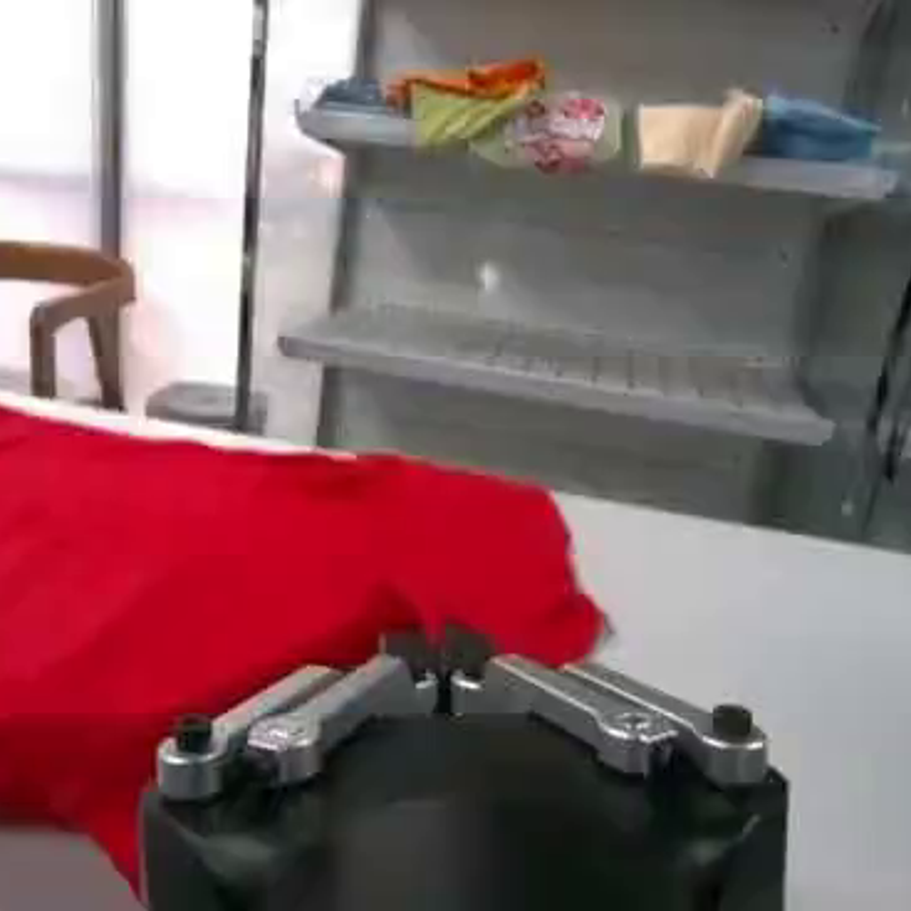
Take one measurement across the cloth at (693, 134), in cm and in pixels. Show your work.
Physical size ≈ 15.8 cm
Edge pixels: (640, 138), (756, 131)
Size in pixels = √((756 − 640)² + (138 − 131)²) = 116 px
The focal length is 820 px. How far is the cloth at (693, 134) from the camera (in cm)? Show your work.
Depth = focal length × physical size ÷ size in pixels = 820 × 15.8 ÷ 116 = 111.7 cm
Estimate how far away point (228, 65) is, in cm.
189.2
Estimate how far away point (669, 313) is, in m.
1.587
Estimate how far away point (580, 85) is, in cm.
153.3
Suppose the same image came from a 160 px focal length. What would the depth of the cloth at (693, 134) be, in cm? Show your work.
Depth = focal length × physical size ÷ size in pixels = 160 × 15.8 ÷ 116 = 21.8 cm
